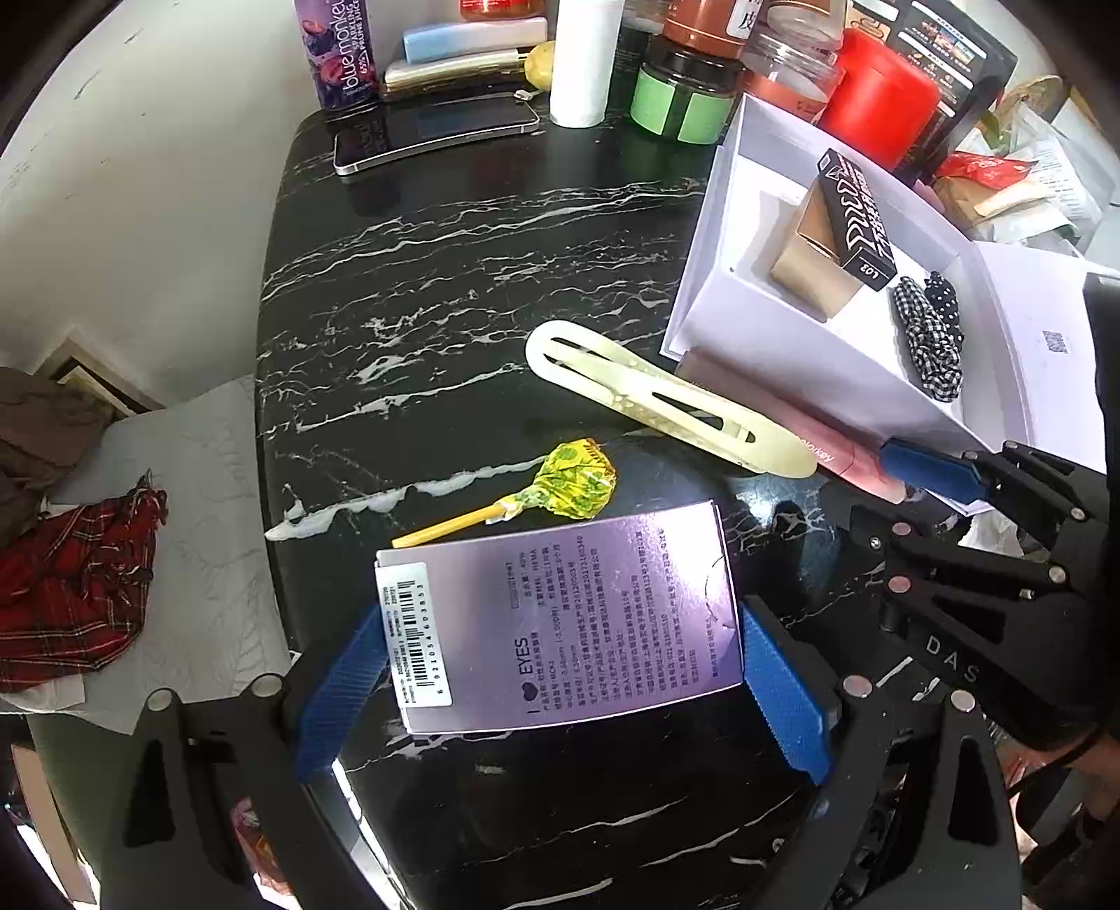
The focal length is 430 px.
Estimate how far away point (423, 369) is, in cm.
17.1
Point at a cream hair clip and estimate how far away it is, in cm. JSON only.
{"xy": [666, 399], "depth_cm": 16.3}
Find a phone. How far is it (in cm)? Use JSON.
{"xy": [435, 133], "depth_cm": 21.8}
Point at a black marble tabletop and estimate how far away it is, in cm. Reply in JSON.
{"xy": [435, 279], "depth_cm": 18.5}
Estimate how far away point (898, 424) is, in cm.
14.7
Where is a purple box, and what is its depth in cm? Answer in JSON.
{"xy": [560, 617], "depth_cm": 9.9}
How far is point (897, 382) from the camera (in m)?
0.127
